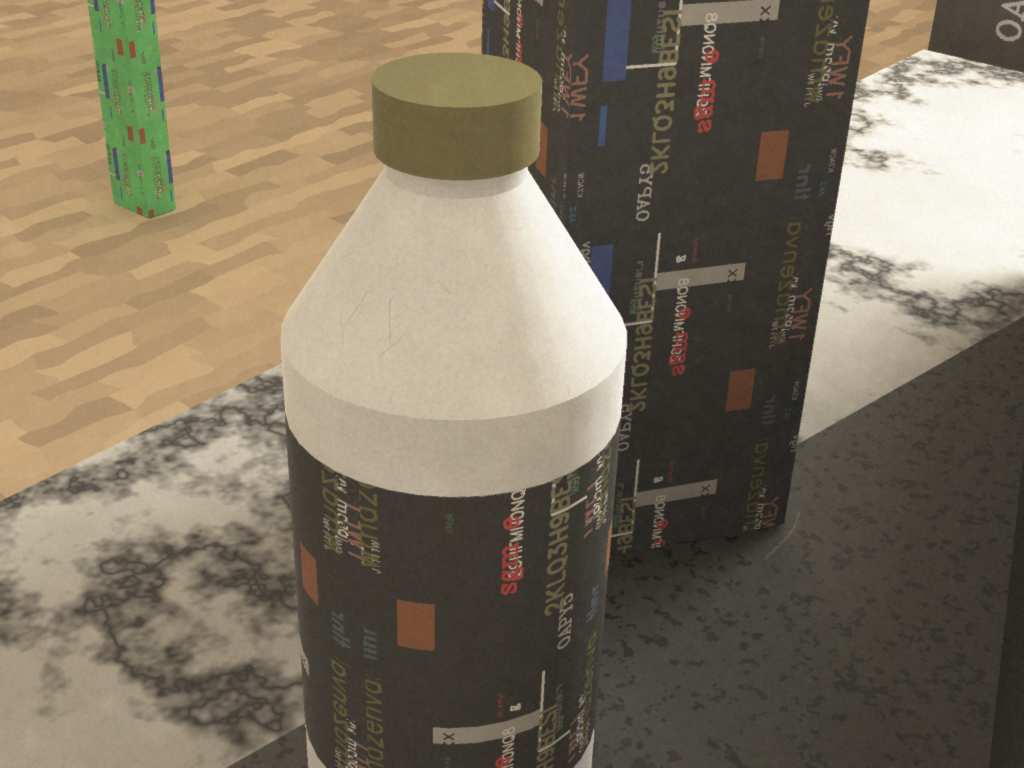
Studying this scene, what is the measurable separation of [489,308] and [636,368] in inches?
4.95

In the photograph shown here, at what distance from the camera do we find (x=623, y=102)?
0.32 metres

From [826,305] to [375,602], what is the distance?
0.31 meters

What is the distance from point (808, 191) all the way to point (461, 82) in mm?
138

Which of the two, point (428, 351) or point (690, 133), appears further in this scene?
point (690, 133)

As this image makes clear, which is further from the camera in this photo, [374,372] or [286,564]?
[286,564]

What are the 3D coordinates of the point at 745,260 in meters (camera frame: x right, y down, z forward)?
(0.060, -0.032, 0.351)

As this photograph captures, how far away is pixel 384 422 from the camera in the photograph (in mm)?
239

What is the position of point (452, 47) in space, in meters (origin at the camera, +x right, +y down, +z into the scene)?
(-0.150, -0.848, 3.438)

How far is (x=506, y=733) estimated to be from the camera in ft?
0.91

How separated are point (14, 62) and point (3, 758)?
3.22m

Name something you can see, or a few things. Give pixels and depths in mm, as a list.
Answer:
- bottle (452,444): 239 mm

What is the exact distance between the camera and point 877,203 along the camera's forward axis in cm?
61.7

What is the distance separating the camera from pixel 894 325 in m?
0.52

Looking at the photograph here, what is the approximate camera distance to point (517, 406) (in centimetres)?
23.9

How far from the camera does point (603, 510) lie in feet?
0.89

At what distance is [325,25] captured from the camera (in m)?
3.57

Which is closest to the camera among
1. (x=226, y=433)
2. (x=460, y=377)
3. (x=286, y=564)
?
(x=460, y=377)
